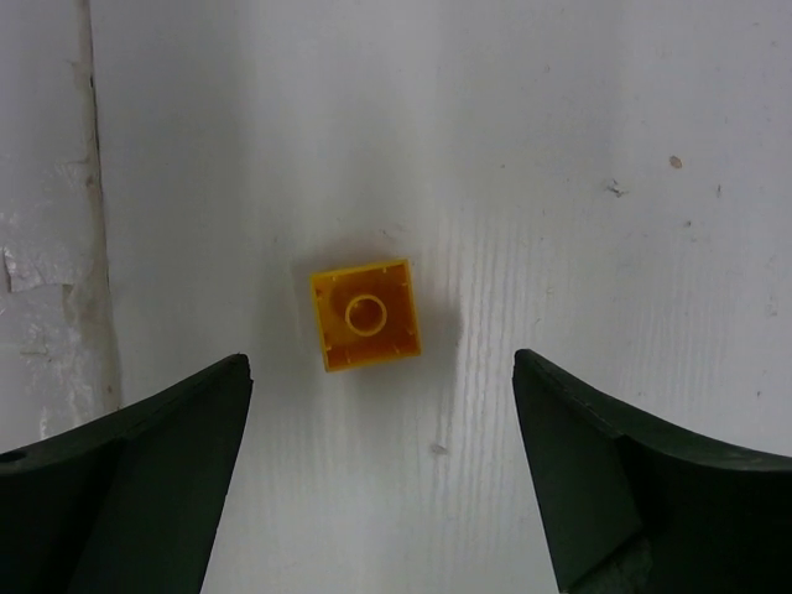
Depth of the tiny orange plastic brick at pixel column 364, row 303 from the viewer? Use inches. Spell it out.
Six inches.

